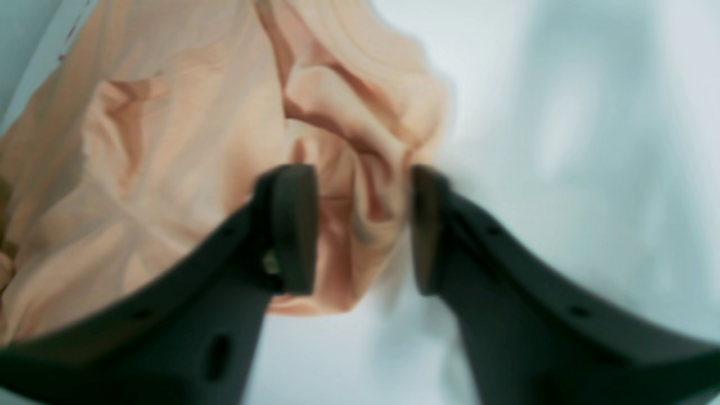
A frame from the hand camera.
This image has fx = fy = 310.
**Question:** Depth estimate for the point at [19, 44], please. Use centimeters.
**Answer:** Approximately 46.8 centimeters

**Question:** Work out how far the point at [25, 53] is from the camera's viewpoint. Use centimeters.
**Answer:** Approximately 47.6 centimeters

